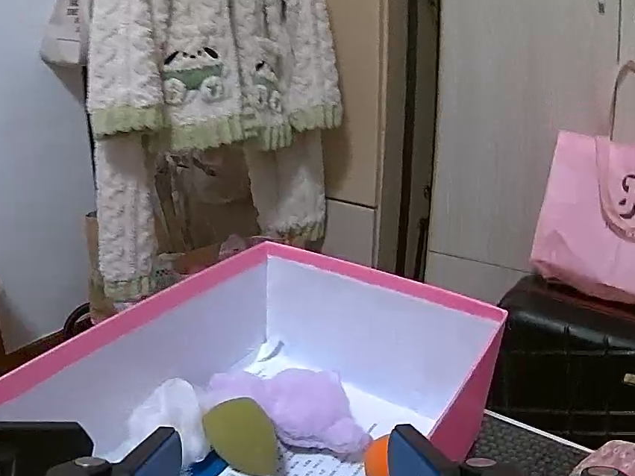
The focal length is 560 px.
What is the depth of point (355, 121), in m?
1.244
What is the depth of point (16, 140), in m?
1.344
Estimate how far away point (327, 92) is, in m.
1.120
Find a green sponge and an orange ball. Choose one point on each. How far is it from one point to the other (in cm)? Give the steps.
Green sponge: at (238, 427), depth ≈ 34.2 cm
Orange ball: at (371, 457), depth ≈ 35.0 cm
Gap in the image plane ≈ 8.8 cm
Depth gap = 35.0 - 34.2 = 0.8 cm
Straight-line distance = √(gap in the image plane² + depth gap²) = √(8.8² + 0.8²) = 8.8 cm
